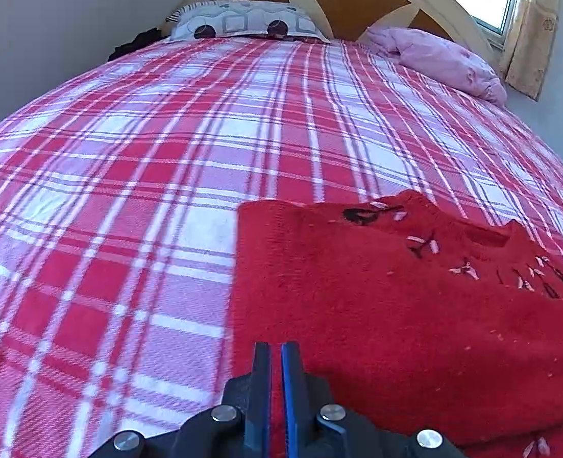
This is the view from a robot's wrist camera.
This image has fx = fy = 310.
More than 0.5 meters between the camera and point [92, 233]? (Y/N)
N
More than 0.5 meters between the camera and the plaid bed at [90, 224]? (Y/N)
N
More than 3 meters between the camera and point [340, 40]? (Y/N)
N
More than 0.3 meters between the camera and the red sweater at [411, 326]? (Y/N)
N
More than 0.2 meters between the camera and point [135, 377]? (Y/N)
N
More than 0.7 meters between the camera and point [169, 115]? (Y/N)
N
